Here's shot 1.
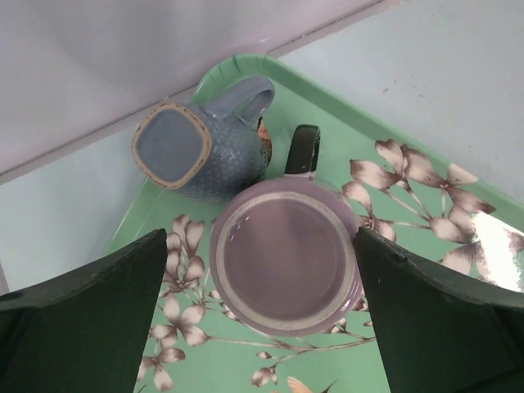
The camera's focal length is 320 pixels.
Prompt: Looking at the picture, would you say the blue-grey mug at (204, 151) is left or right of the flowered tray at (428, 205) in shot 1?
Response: left

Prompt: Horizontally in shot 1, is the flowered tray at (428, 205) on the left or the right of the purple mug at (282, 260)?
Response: right

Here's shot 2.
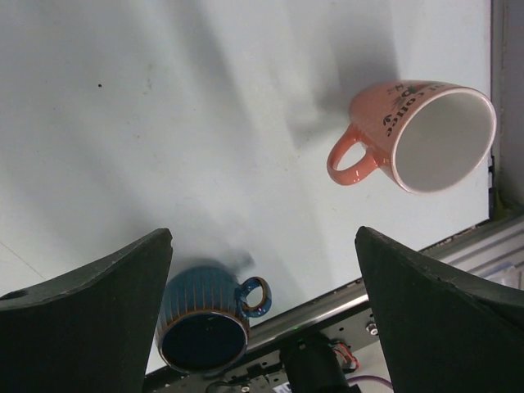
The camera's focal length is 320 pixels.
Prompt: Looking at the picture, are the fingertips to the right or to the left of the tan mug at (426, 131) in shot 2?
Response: left

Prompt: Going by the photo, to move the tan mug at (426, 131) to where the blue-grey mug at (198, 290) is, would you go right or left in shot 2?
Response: left

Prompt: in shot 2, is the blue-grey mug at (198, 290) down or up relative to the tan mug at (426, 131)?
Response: down

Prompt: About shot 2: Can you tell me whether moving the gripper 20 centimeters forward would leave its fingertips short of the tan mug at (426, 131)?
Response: No.

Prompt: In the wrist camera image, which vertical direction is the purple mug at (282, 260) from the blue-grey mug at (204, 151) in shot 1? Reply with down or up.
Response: down

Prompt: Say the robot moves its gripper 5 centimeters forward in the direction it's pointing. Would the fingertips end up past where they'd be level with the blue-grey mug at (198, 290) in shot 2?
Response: Yes.

